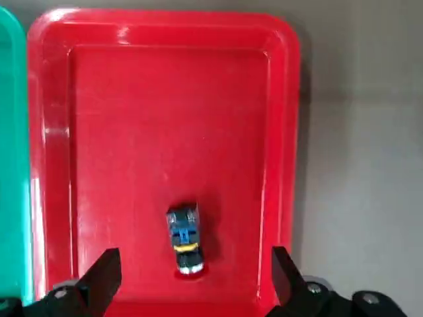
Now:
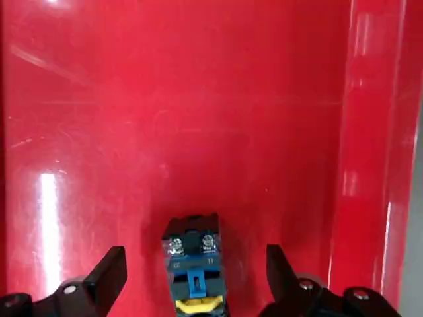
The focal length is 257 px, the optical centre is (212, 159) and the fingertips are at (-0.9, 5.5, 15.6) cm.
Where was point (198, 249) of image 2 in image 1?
[185, 219]
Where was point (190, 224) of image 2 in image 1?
[180, 208]
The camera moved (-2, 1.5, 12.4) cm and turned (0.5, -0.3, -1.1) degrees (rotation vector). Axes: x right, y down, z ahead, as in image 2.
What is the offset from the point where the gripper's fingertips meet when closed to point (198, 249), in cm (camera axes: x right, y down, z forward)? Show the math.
In image 1: (185, 219)
Lens distortion: small
Without the rotation = (185, 219) rotated by (-0.5, 0.3, 1.1) degrees = (185, 221)
Parallax in y = 221 − 249 = -28 px
Pixels from centre = 221 − 159 = 62 px
Depth = (focal length × move down − pixels from centre × move ahead) ÷ parallax = (257 × 1.5 − 62 × 12.4) ÷ (-28) = (385.5 − 768.8) ÷ (-28) = -383.3 ÷ (-28) = 13.7 cm
Right of the camera = (x − centre x) × depth ÷ focal length = (198 − 212) × 13.7 ÷ 257 = -0.7 cm
Down from the camera = (y − centre y) × depth ÷ focal length = (249 − 159) × 13.7 ÷ 257 = 4.8 cm
From the fingertips = (right, down, depth) − fingertips = (-0.7, 4.8, 13.7) − (-0.9, 5.5, 15.6) = (0.2, -0.7, -1.9) cm
Between the fingers? yes
